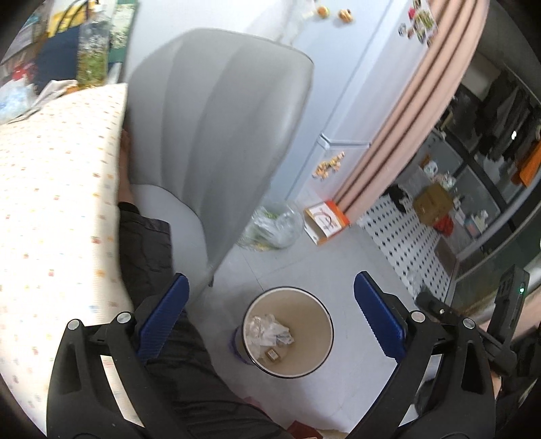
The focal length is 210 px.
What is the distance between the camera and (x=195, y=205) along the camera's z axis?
537mm

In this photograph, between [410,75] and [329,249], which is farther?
[329,249]

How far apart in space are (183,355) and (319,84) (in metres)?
0.962

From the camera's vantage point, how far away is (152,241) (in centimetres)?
38.0

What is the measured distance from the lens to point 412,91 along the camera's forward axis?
0.750 meters

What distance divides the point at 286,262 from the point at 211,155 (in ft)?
2.537

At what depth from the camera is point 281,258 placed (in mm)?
1080

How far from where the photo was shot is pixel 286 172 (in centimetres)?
104.7

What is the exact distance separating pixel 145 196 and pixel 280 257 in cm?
75.1

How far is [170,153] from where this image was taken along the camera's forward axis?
0.492 metres

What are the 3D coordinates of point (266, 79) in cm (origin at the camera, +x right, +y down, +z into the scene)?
(-0.8, -25.3, 32.4)

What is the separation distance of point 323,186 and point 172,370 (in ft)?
3.560

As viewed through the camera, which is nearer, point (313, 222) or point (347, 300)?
point (347, 300)

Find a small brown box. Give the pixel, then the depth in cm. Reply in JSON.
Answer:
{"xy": [273, 355], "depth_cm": 58.5}

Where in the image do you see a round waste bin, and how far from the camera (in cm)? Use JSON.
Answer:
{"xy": [313, 321], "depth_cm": 54.8}

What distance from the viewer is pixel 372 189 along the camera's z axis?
3.733 ft

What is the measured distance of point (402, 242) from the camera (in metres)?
1.578

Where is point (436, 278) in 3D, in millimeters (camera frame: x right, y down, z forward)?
(1595, 601, 1453)

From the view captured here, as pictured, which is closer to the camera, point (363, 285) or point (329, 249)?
point (363, 285)
